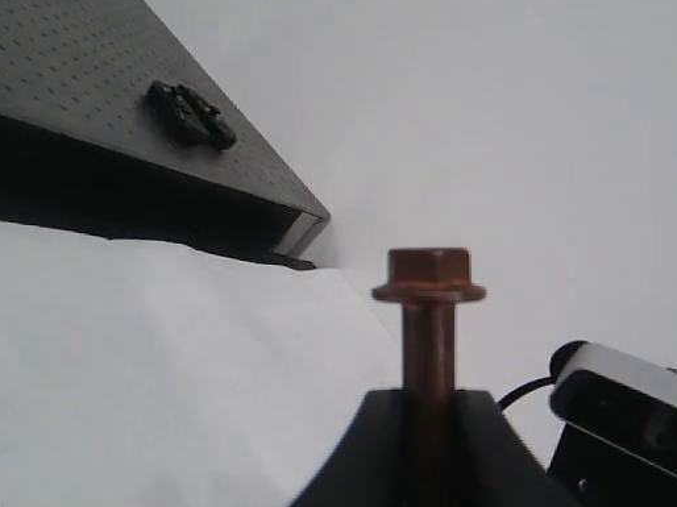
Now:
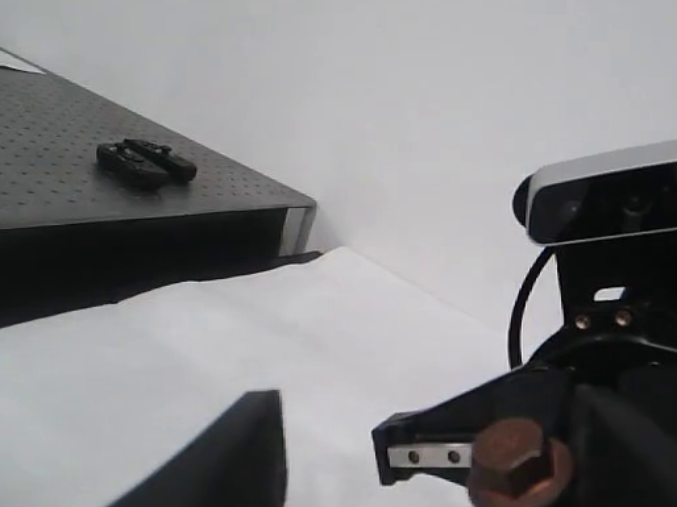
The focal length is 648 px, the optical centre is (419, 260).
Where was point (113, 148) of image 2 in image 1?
[168, 89]
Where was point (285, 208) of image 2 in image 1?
[299, 211]
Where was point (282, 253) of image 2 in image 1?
[277, 250]
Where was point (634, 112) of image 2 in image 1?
[661, 264]
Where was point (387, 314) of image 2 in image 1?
[356, 352]
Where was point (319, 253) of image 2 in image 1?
[313, 265]
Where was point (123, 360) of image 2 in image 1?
[96, 301]
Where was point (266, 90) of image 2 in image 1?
[330, 95]
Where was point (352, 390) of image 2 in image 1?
[300, 418]
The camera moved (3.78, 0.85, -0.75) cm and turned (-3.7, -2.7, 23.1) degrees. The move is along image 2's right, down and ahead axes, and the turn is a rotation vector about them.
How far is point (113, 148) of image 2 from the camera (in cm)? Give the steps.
In image 1: (168, 89)
Lens distortion: small
Corrected for the turn = (168, 89) rotated by (3.7, 2.7, -23.1) degrees = (144, 155)
Disparity in x = 144 - 113 = 31 px
Pixels from centre = 144 - 419 = -275 px
Depth = (focal length × move right - pixels from centre × move ahead) / disparity = (648 × 3.78 - (-275) × (-0.75)) / 31 = (2449.44 - 206.25) / 31 = 2243.19 / 31 = 72.4 cm
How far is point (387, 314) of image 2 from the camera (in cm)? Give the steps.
In image 1: (356, 352)
Lens distortion: small
Corrected for the turn = (356, 352) rotated by (3.7, 2.7, -23.1) degrees = (419, 322)
Disparity in x = 419 - 387 = 32 px
Pixels from centre = 419 - 419 = 0 px
Depth = (focal length × move right - pixels from centre × move ahead) / disparity = (648 × 3.78 - 0 × (-0.75)) / 32 = (2449.44 - 0) / 32 = 2449.44 / 32 = 76.5 cm
